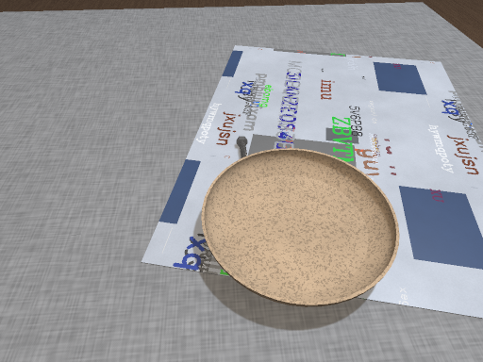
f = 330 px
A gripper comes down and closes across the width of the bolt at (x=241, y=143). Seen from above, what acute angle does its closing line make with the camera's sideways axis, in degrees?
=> 6
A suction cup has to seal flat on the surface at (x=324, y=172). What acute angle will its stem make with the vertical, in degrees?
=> 36
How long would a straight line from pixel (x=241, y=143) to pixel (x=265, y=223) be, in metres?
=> 0.077
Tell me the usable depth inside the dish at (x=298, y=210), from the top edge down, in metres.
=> 0.014
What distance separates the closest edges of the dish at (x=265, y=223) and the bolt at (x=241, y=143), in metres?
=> 0.010
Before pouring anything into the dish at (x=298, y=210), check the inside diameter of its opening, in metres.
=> 0.111
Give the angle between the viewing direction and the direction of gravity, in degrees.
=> 44
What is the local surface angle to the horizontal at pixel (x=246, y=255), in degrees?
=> 0
